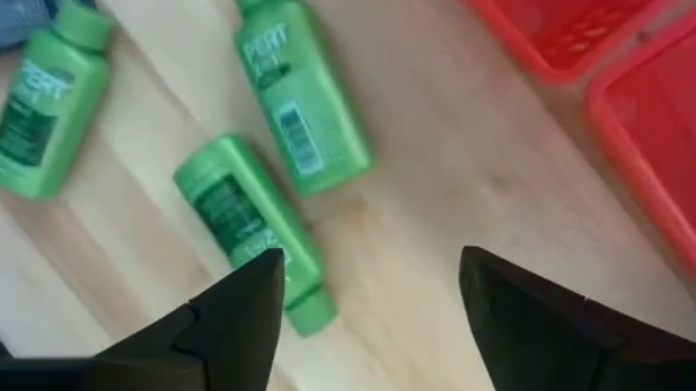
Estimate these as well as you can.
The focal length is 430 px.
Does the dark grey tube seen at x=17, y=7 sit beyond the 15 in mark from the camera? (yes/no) No
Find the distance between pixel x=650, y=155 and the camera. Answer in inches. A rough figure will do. 7 in
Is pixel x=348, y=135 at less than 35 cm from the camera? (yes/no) Yes
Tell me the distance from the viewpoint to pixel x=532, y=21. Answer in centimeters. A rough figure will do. 18 cm
